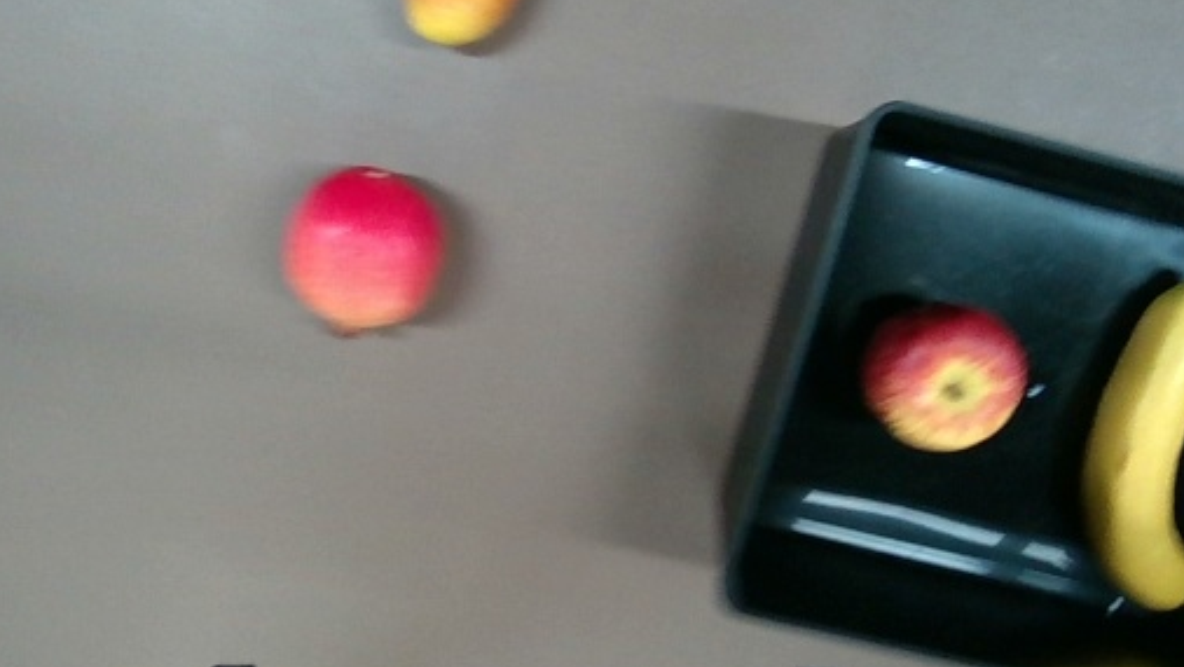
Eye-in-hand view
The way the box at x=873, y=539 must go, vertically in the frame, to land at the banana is up.
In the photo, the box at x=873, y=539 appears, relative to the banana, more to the left.
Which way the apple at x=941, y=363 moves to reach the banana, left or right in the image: right.
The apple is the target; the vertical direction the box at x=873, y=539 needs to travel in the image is up.
